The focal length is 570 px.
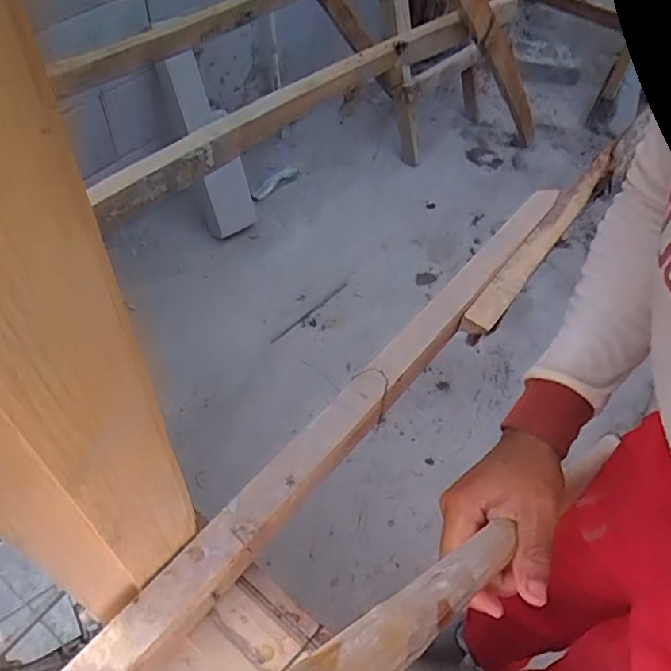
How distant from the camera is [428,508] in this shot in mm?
1306

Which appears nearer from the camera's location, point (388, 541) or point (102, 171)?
point (388, 541)

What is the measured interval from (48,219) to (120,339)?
8.5 centimetres

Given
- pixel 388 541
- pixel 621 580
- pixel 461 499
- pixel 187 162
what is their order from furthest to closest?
pixel 388 541 > pixel 187 162 > pixel 621 580 > pixel 461 499

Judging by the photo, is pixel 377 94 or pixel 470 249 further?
pixel 377 94

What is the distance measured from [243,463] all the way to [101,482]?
1.09 meters

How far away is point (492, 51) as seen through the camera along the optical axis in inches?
51.96

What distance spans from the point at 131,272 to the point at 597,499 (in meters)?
1.36

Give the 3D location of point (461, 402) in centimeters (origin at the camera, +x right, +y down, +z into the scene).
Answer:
(32.4, 17.3, 146.2)

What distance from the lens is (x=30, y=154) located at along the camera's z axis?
0.587ft

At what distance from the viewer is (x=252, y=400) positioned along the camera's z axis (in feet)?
4.78

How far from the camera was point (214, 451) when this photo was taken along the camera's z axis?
1367 mm

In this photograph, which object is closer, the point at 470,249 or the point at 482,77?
the point at 470,249

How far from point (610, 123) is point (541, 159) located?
0.889ft

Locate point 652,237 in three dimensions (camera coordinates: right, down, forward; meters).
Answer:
(0.248, -0.077, 0.444)

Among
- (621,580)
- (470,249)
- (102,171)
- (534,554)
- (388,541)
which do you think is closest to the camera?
(534,554)

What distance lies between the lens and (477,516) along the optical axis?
40.7 cm

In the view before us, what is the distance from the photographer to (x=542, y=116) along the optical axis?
2262mm

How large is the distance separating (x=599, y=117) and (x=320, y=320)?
1.30m

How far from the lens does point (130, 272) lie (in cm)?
161.1

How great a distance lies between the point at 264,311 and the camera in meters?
1.57

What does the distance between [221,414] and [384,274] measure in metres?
0.64

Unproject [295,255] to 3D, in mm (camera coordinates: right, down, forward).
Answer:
(-120, -239, 1702)
